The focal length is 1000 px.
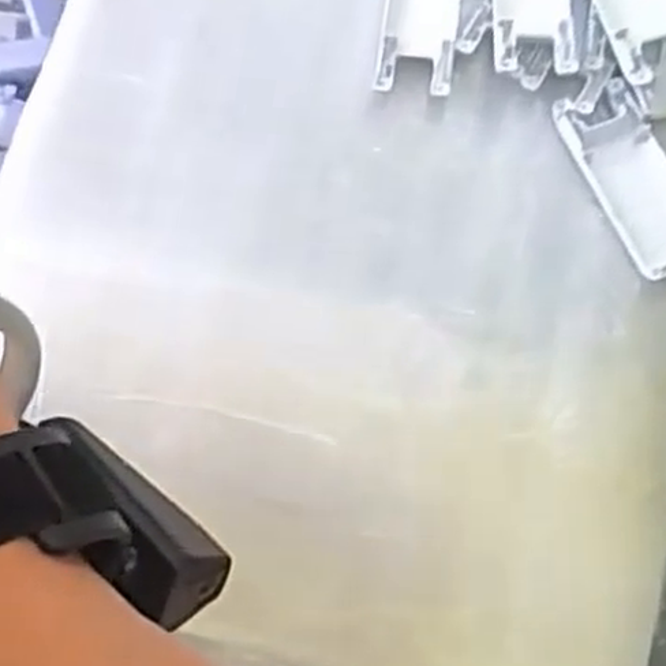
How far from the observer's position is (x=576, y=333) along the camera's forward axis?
480 millimetres

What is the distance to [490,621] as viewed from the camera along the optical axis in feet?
1.472

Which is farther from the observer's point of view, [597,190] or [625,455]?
[597,190]

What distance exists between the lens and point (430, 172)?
0.508 meters

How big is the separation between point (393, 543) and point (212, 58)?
0.878 ft

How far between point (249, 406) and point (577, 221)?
0.187m

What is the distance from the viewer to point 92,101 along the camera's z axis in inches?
20.50

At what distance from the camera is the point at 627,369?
47.1 centimetres

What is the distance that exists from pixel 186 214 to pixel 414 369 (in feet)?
0.446

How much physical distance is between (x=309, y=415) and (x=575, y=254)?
0.502ft

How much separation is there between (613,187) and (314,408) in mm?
188

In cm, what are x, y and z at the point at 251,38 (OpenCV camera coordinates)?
(-4.3, -15.7, 52.8)

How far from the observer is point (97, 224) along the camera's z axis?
48.8cm

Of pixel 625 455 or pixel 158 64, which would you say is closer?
pixel 625 455

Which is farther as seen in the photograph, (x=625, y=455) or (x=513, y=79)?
(x=513, y=79)

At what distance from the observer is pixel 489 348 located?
47.9 cm

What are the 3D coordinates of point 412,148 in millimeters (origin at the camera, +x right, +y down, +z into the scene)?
(41, -95, 513)

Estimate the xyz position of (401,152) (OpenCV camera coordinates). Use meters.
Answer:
(0.035, -0.093, 0.513)

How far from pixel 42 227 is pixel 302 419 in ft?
0.521

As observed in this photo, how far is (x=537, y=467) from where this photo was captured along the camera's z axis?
46.2 centimetres

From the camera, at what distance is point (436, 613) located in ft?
1.479
